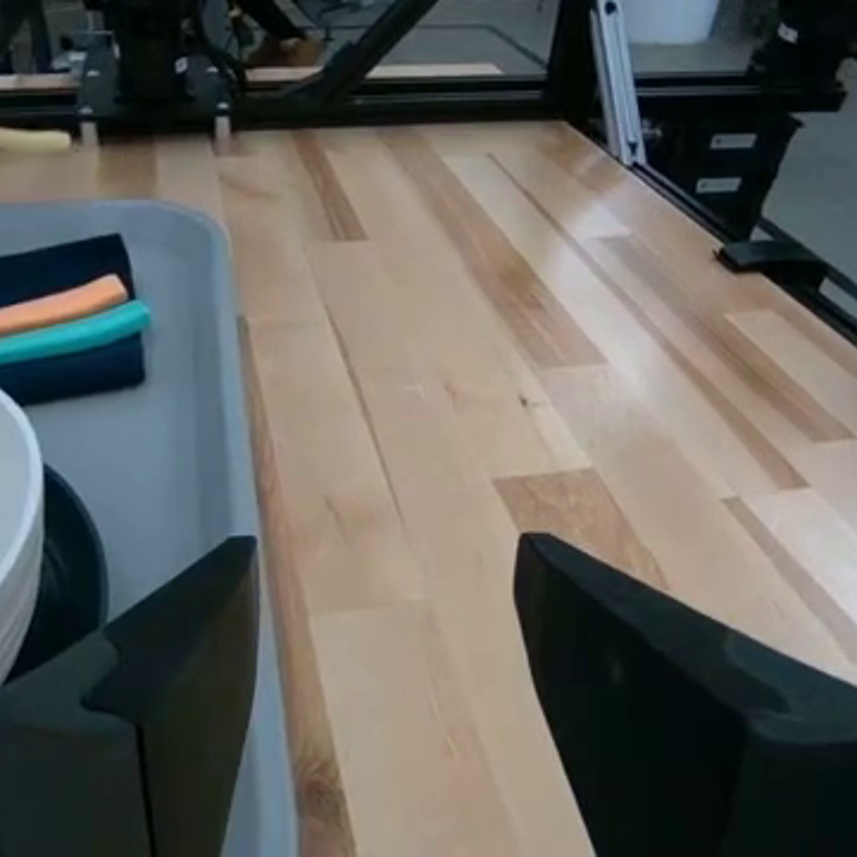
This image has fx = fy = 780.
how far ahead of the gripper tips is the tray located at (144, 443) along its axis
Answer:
21.6 cm.
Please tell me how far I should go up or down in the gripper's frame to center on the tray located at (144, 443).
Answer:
6.0 cm down.
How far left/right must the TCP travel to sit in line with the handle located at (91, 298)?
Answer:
12.8 cm to the left.
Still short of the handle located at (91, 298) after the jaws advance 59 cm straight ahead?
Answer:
No.
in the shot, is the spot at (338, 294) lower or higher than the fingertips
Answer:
Higher.
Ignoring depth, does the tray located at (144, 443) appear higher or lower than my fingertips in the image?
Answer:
Higher.
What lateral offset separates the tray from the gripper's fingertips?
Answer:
9.0 cm to the left.
